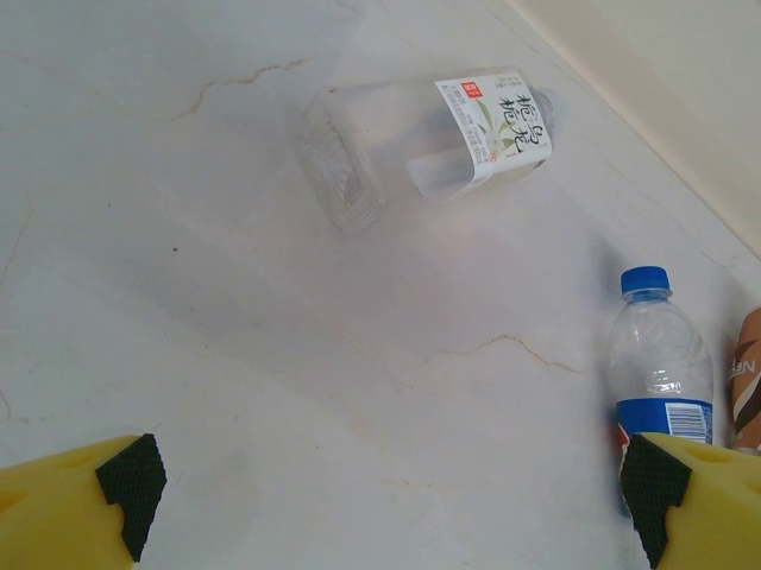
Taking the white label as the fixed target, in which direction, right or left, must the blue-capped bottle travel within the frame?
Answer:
Left.
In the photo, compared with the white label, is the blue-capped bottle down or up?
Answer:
Down.
